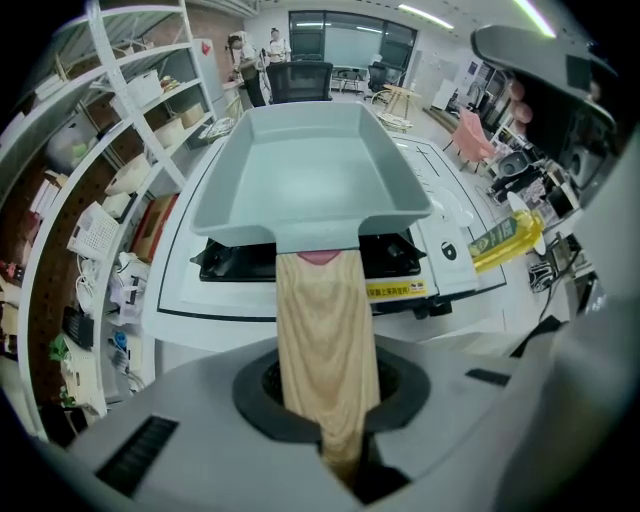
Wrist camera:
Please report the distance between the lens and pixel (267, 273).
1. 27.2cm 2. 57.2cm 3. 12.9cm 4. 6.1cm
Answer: 3
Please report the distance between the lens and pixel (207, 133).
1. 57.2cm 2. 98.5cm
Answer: 2
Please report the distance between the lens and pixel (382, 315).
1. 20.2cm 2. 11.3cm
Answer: 1
